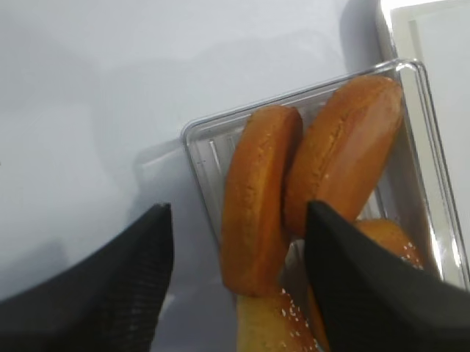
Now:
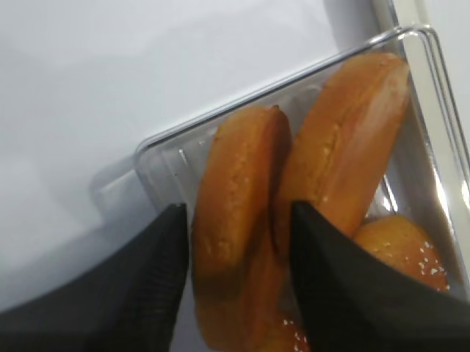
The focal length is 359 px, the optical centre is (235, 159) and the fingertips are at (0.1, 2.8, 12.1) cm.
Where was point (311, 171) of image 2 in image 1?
[318, 152]
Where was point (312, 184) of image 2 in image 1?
[318, 162]
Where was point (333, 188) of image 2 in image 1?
[335, 169]
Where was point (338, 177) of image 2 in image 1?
[339, 162]
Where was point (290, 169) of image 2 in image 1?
[302, 150]
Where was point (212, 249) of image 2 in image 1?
[241, 194]
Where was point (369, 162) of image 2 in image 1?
[364, 161]
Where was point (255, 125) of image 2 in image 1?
[279, 114]
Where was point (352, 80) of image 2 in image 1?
[356, 90]
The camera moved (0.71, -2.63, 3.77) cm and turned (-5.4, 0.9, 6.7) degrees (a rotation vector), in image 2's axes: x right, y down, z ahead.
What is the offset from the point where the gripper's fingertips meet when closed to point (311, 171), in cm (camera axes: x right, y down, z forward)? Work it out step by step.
In image 1: (318, 152)
Lens distortion: small
Without the rotation = (318, 152) rotated by (5.4, -0.9, -6.7) degrees = (309, 109)
Parallax in y = 109 − 171 = -62 px
Pixels from centre = 109 − 159 = -50 px
Depth = (focal length × move down − pixels from centre × move ahead) ÷ parallax = (359 × (-2.63) − (-50) × 3.77) ÷ (-62) = (-944.17 − (-188.5)) ÷ (-62) = -755.67 ÷ (-62) = 12.2 cm
Right of the camera = (x − centre x) × depth ÷ focal length = (311 − 235) × 12.2 ÷ 359 = 2.6 cm
Down from the camera = (y − centre y) × depth ÷ focal length = (171 − 159) × 12.2 ÷ 359 = 0.4 cm
Offset = (right, down, depth) − fingertips = (2.6, 0.4, 12.2) − (0.1, 2.8, 12.1) = (2.5, -2.4, 0.1) cm
Between the fingers? no
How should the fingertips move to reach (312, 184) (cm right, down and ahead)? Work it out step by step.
In image 1: (318, 162)
Lens distortion: small
Without the rotation = (318, 162) rotated by (5.4, -0.9, -6.7) degrees = (310, 119)
Parallax in y = 119 − 184 = -65 px
Pixels from centre = 119 − 159 = -40 px
Depth = (focal length × move down − pixels from centre × move ahead) ÷ parallax = (359 × (-2.63) − (-40) × 3.77) ÷ (-65) = (-944.17 − (-150.8)) ÷ (-65) = -793.37 ÷ (-65) = 12.2 cm
Right of the camera = (x − centre x) × depth ÷ focal length = (312 − 235) × 12.2 ÷ 359 = 2.6 cm
Down from the camera = (y − centre y) × depth ÷ focal length = (184 − 159) × 12.2 ÷ 359 = 0.8 cm
Offset = (right, down, depth) − fingertips = (2.6, 0.8, 12.2) − (0.1, 2.8, 12.1) = (2.5, -2.0, 0.1) cm
Between the fingers? maybe
